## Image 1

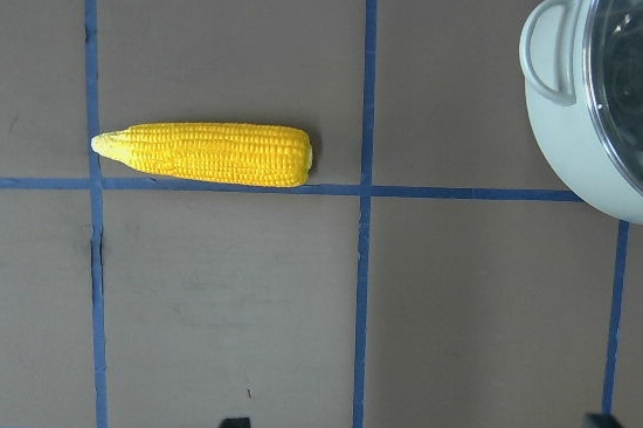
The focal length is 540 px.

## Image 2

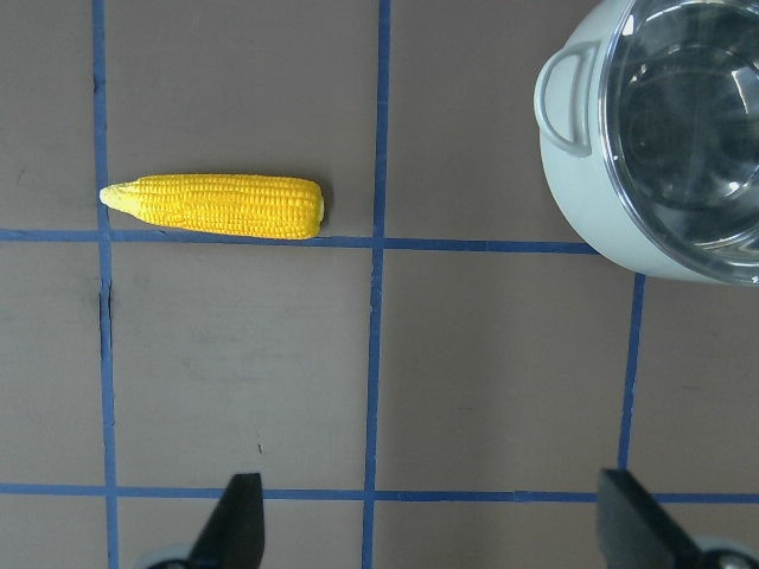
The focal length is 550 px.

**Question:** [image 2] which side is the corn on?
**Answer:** left

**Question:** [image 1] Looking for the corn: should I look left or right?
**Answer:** left

